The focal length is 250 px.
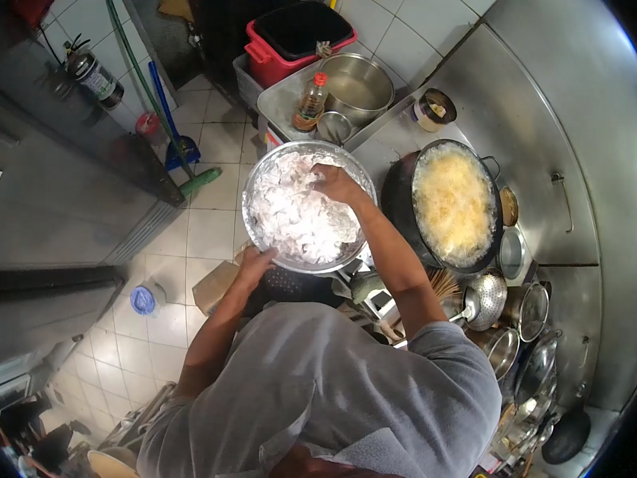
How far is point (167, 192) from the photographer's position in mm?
1142

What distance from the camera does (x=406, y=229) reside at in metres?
0.747

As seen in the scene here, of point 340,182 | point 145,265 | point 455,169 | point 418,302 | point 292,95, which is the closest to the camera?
point 418,302

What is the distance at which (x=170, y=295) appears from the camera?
1.242m

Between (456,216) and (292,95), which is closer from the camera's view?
(456,216)

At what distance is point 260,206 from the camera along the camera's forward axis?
0.603 meters

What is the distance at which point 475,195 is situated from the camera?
70.2cm

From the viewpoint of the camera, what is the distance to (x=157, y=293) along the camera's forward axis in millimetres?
1106

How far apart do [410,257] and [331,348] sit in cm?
22.6

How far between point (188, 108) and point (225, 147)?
397mm

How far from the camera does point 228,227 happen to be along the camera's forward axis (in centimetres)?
138.4

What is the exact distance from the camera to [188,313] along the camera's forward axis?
49.92 inches

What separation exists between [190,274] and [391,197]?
1195 millimetres

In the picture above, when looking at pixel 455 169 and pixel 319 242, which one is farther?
pixel 455 169

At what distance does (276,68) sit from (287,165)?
1.966 feet

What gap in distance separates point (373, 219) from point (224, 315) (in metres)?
0.364

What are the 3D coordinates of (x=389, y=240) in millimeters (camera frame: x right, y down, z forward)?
(134, 4, 451)

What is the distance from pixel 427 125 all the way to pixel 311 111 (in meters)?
0.494

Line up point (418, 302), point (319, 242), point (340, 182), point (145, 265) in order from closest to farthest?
1. point (418, 302)
2. point (340, 182)
3. point (319, 242)
4. point (145, 265)

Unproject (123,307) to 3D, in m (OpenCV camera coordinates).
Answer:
(-1.231, 0.462, 1.150)

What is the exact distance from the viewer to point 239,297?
507mm

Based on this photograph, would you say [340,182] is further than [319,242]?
No

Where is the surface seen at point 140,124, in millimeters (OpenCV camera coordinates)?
(-1042, -671, 1038)
